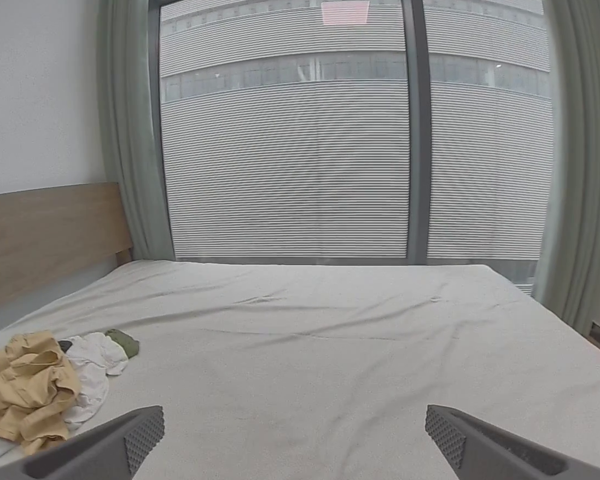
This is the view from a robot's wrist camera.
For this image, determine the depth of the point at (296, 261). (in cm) around 158.3 centimetres
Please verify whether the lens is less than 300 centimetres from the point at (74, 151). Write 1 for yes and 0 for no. 1
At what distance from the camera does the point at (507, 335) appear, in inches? around 26.0 inches
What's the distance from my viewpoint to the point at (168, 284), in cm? around 114.9 centimetres
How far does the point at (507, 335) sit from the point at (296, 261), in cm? around 111.4 centimetres
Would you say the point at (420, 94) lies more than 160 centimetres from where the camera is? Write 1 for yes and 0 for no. 0
